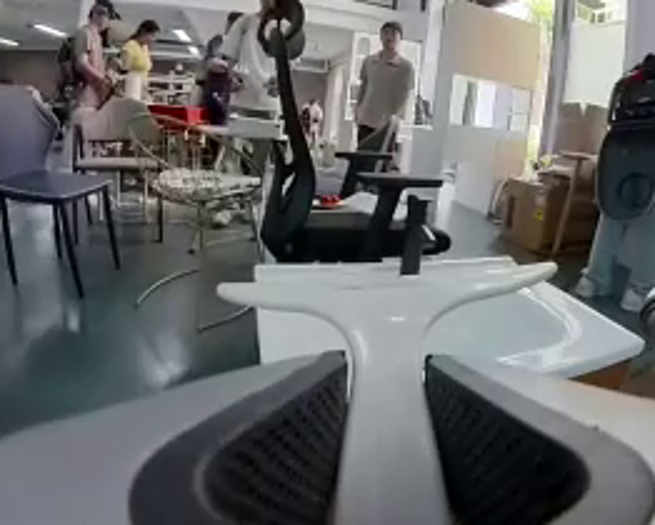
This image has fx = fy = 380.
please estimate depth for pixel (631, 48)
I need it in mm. It's about 1956 millimetres away.
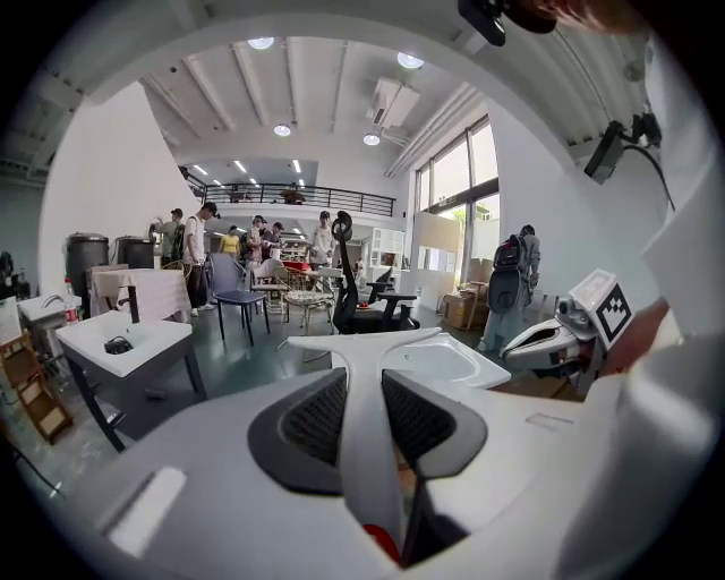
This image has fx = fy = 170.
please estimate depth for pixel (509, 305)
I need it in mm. It's about 1252 millimetres away.
